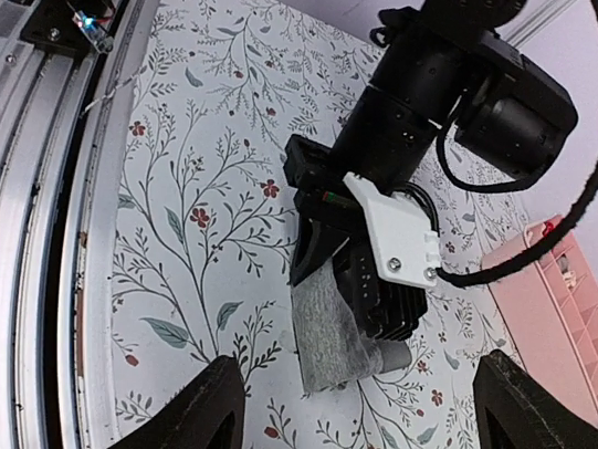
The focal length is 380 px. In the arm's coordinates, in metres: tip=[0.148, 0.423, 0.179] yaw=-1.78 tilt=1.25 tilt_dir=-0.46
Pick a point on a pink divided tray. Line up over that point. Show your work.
Pink divided tray: pixel (557, 316)
Spot straight below the gripper: (200, 410)
Error right in the image ≈ 0.375 m
Error up in the image ≈ 0.110 m
Image right, in the arm's axes = (cos(yaw), sin(yaw)) = (cos(-1.78), sin(-1.78)) = (-0.208, -0.978)
Image up, in the arm's axes = (-sin(yaw), cos(yaw)) = (0.978, -0.208)
Move = error right * image right + error up * image up = 0.375 * (-0.208, -0.978) + 0.110 * (0.978, -0.208) = (0.030, -0.390) m
New position = tip + move = (0.148, 0.423) + (0.030, -0.390) = (0.178, 0.033) m
Length of the move = sqrt(0.030^2 + (-0.390)^2) = 0.391 m
Lined up to begin with (within 0.02 m)? 0.391 >= 0.02, so no
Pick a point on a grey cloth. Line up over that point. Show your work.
Grey cloth: pixel (336, 355)
Spot straight below the gripper: (200, 410)
Error right in the image ≈ 0.076 m
Error up in the image ≈ 0.046 m
Image right, in the arm's axes = (cos(yaw), sin(yaw)) = (cos(-1.78), sin(-1.78)) = (-0.208, -0.978)
Image up, in the arm's axes = (-sin(yaw), cos(yaw)) = (0.978, -0.208)
Move = error right * image right + error up * image up = 0.076 * (-0.208, -0.978) + 0.046 * (0.978, -0.208) = (0.029, -0.084) m
New position = tip + move = (0.148, 0.423) + (0.029, -0.084) = (0.177, 0.339) m
Length of the move = sqrt(0.029^2 + (-0.084)^2) = 0.089 m
Lined up to begin with (within 0.02 m)? 0.089 >= 0.02, so no
